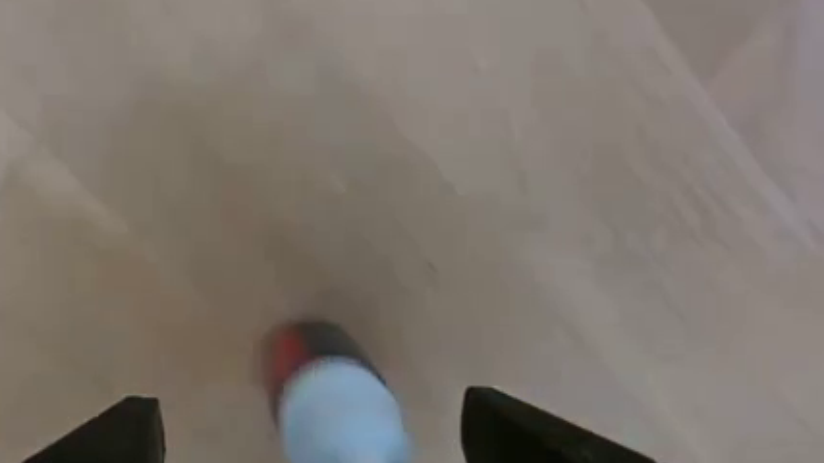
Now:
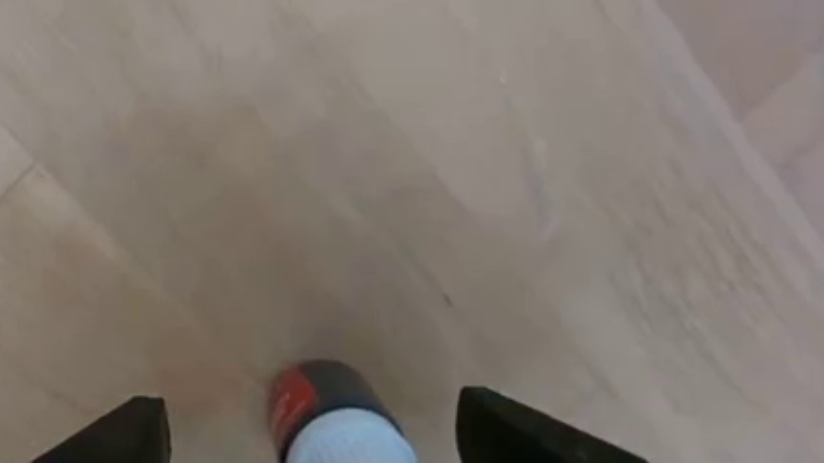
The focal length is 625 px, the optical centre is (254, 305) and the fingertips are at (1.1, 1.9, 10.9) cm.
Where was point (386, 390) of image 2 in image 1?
[372, 345]
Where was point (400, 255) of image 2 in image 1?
[384, 223]
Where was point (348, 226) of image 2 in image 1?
[335, 199]
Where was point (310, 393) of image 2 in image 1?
[301, 352]
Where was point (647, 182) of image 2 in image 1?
[619, 150]
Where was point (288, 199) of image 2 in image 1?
[276, 174]
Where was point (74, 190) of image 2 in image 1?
[73, 168]
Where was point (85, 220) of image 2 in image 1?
[84, 197]
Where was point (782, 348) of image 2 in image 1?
[747, 298]
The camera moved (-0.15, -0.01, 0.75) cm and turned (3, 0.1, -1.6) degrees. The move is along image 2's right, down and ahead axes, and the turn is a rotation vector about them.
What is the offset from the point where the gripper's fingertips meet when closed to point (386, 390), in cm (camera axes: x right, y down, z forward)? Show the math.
Same point in image 1: (372, 345)
Lens distortion: small
Without the rotation = (372, 345) rotated by (-3, -0.1, 1.6) degrees = (370, 381)
Parallax in x = 370 - 386 = -16 px
Pixels from centre = 370 - 254 = 116 px
Depth = (focal length × move right - pixels from centre × move ahead) / parallax = (625 × (-0.15) - 116 × 0.75) / (-16) = (-93.75 - 87) / (-16) = -180.75 / (-16) = 11.3 cm
Right of the camera = (x - centre x) × depth / focal length = (386 - 254) × 11.3 / 625 = 2.4 cm
Down from the camera = (y - centre y) × depth / focal length = (390 - 305) × 11.3 / 625 = 1.5 cm
From the fingertips = (right, down, depth) - fingertips = (2.4, 1.5, 11.3) - (1.1, 1.9, 10.9) = (1.3, -0.4, 0.4) cm
Between the fingers? yes
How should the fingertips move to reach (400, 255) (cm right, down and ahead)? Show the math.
Same point in image 1: (384, 223)
Lens distortion: small
Without the rotation = (384, 223) rotated by (-3, -0.1, 1.6) degrees = (384, 260)
Parallax in x = 384 - 400 = -16 px
Pixels from centre = 384 - 254 = 130 px
Depth = (focal length × move right - pixels from centre × move ahead) / parallax = (625 × (-0.15) - 130 × 0.75) / (-16) = (-93.75 - 97.5) / (-16) = -191.25 / (-16) = 12.0 cm
Right of the camera = (x - centre x) × depth / focal length = (400 - 254) × 12.0 / 625 = 2.8 cm
Down from the camera = (y - centre y) × depth / focal length = (255 - 305) × 12.0 / 625 = -1.0 cm
From the fingertips = (right, down, depth) - fingertips = (2.8, -1.0, 12.0) - (1.1, 1.9, 10.9) = (1.7, -2.9, 1.1) cm
Between the fingers? no
